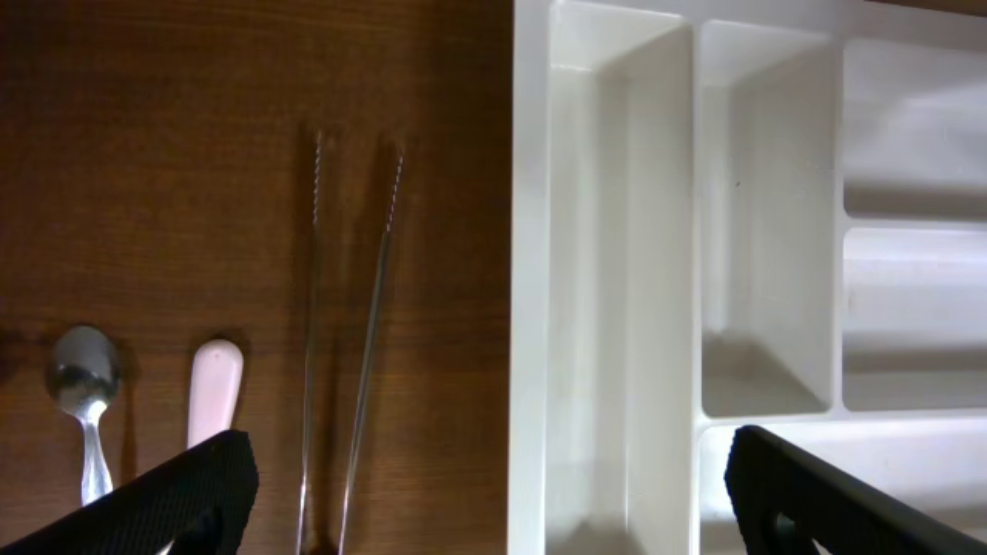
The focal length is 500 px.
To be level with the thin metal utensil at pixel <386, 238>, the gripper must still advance 6.8 inches.
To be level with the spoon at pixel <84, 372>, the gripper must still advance 4.6 inches.
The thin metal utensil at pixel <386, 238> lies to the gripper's left.
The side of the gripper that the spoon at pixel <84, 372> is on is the left.
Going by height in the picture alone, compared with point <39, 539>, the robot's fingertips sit higher.
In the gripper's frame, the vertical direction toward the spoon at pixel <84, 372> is down.
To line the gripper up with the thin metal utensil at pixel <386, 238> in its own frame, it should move 2.2 inches left and 0.9 inches down.
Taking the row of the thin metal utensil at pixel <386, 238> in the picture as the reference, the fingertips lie below it.
